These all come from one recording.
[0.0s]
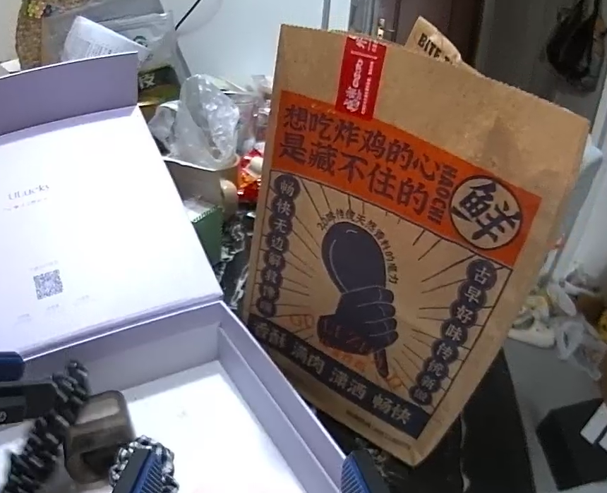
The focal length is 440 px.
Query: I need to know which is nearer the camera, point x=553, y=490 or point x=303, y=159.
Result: Going with point x=303, y=159.
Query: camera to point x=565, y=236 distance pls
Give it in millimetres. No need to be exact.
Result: 1667 mm from the camera.
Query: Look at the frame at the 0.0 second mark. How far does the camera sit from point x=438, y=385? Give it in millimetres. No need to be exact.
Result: Around 222 mm.
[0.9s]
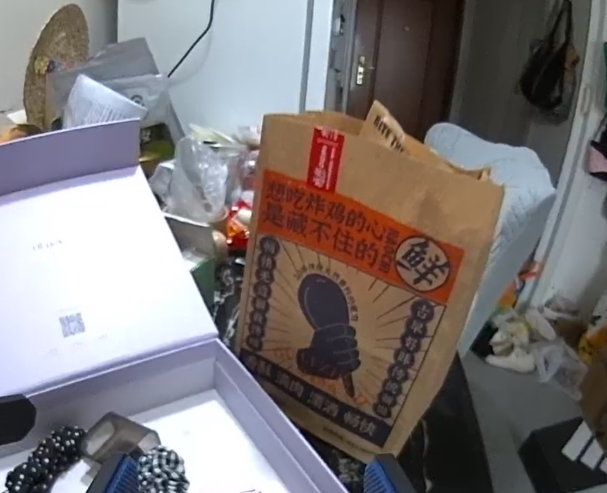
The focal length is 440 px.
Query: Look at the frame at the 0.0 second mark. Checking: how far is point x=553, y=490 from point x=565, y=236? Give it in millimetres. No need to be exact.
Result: My estimate is 1092 mm.
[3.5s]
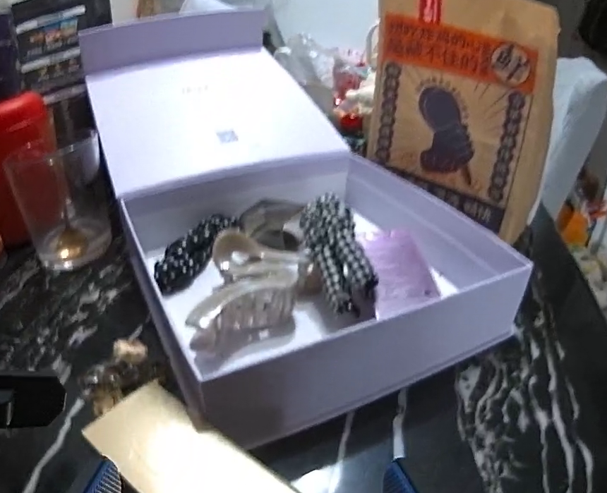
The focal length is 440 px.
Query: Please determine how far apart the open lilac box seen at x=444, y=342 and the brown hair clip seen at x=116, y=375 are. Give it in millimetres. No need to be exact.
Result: Close to 184 mm.
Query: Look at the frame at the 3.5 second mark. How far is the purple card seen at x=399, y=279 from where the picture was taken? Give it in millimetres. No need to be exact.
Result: 275 mm from the camera.
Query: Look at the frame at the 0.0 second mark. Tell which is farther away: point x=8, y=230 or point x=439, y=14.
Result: Farther: point x=439, y=14
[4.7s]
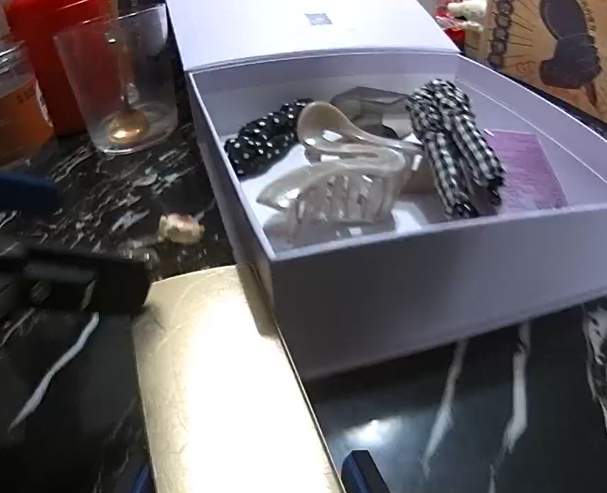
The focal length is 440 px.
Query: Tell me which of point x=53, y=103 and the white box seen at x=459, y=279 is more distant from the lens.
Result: That's point x=53, y=103.
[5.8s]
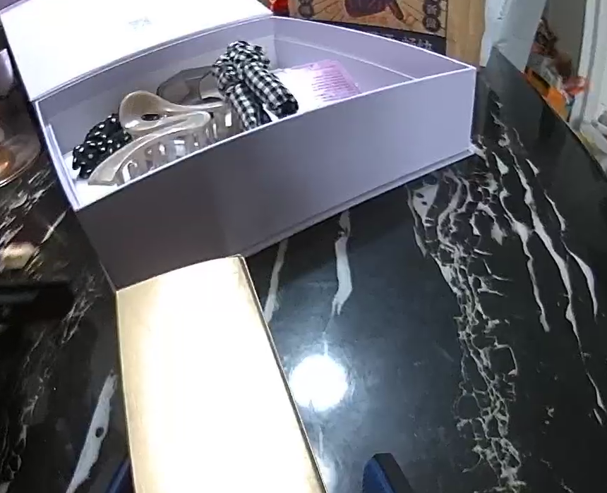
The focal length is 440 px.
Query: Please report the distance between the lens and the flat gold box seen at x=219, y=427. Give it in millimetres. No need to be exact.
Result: It's about 96 mm away.
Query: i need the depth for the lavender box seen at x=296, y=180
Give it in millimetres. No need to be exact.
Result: Approximately 193 mm.
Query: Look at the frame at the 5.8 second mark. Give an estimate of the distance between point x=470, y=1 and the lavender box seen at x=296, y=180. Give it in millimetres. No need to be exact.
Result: They're about 247 mm apart.
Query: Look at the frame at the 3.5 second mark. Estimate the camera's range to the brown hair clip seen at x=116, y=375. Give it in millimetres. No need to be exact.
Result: Maybe 204 mm.
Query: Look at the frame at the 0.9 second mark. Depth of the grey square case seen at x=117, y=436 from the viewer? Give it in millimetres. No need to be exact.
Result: Looks like 257 mm.
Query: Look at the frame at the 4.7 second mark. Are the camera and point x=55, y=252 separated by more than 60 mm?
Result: Yes.
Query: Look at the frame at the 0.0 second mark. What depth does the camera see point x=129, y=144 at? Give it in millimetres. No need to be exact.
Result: It's about 342 mm away.
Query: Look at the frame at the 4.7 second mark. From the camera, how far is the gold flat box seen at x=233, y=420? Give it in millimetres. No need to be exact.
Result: That's 101 mm.
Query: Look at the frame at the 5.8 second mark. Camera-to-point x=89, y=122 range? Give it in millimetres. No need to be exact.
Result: Looks like 318 mm.
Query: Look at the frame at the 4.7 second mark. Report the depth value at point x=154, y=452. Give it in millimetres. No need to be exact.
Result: I'd say 93 mm.
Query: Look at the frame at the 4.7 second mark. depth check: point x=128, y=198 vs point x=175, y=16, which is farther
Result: Probably point x=175, y=16.
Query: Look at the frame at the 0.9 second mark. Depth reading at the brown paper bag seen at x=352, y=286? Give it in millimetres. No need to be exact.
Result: I'd say 278 mm.
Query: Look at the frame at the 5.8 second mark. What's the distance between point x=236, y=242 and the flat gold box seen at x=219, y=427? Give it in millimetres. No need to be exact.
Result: Approximately 105 mm.
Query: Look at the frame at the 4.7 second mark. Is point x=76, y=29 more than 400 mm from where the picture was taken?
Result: No.
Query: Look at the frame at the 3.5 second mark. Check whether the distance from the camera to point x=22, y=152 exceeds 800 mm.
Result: No.
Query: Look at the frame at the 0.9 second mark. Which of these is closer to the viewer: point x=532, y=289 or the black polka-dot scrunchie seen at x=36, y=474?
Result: The black polka-dot scrunchie seen at x=36, y=474.
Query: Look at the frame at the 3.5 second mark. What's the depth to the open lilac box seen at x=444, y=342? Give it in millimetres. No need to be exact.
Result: Roughly 239 mm from the viewpoint.
